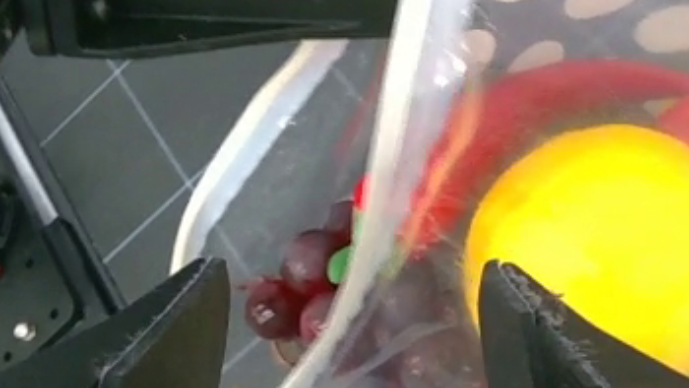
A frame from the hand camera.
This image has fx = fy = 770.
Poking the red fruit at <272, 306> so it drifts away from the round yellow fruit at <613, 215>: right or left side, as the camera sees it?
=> Right
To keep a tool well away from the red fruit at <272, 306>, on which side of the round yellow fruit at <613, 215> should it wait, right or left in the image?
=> Right
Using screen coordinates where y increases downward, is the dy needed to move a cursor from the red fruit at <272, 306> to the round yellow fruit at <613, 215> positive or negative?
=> Negative
